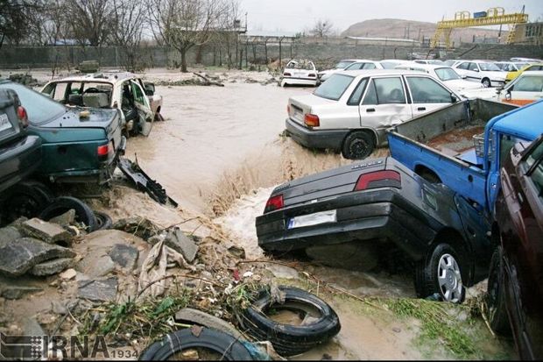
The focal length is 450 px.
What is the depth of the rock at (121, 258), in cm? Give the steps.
Endpoints: (108, 254), (139, 254)
Physical span ≈ 27.1 cm
Span in the image = 139 - 108 = 31 px
Depth = focal length × physical span / span in the image = 450 × 27.1 / 31 = 393.4 cm
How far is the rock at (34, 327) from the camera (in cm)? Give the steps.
Endpoints: (22, 330), (43, 330)
Physical span ≈ 13.6 cm
Span in the image = 43 - 22 = 21 px
Depth = focal length × physical span / span in the image = 450 × 13.6 / 21 = 291.4 cm
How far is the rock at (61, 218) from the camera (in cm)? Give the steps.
Endpoints: (49, 222), (74, 209)
Physical span ≈ 28.4 cm
Span in the image = √((74 - 49)² + (222 - 209)²) = 28 px
Depth = focal length × physical span / span in the image = 450 × 28.4 / 28 = 456.4 cm
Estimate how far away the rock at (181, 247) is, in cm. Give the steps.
Endpoints: (167, 231), (196, 255)
Physical span ≈ 33.7 cm
Span in the image = √((196 - 167)² + (255 - 231)²) = 38 px
Depth = focal length × physical span / span in the image = 450 × 33.7 / 38 = 399.1 cm
